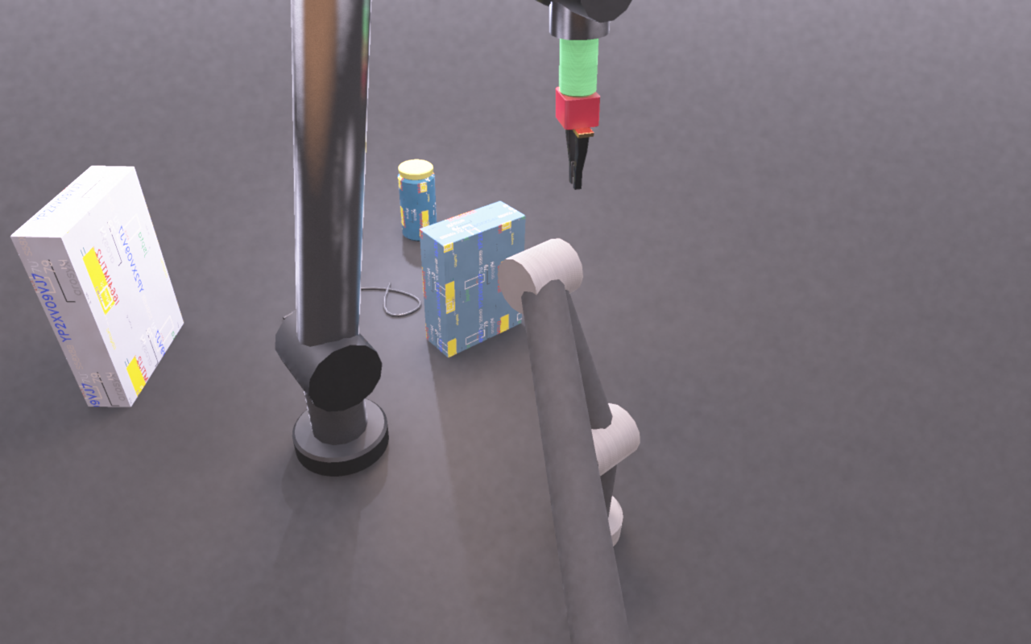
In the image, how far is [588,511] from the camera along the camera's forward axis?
0.58 meters

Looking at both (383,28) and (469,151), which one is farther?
(383,28)

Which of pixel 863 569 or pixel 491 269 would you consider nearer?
pixel 863 569

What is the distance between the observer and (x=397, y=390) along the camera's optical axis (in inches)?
41.70

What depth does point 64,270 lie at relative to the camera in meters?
0.88

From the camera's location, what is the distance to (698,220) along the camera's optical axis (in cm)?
152.2

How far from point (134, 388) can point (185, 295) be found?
0.878 ft

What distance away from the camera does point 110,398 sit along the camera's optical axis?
3.293 feet

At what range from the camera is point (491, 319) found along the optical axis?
45.20 inches

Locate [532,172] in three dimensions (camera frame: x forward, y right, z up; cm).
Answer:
(170.2, 4.0, 36.3)

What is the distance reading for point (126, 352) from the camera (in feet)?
3.28

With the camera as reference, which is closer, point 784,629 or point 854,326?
point 784,629

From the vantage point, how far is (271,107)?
2.02 metres

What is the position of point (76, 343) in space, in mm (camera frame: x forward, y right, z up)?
(944, -593, -29)

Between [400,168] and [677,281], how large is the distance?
571mm

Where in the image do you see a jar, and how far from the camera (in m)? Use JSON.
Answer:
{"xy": [416, 197], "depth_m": 1.357}

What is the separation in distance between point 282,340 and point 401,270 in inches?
19.14

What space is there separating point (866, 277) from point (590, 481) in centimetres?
99.8
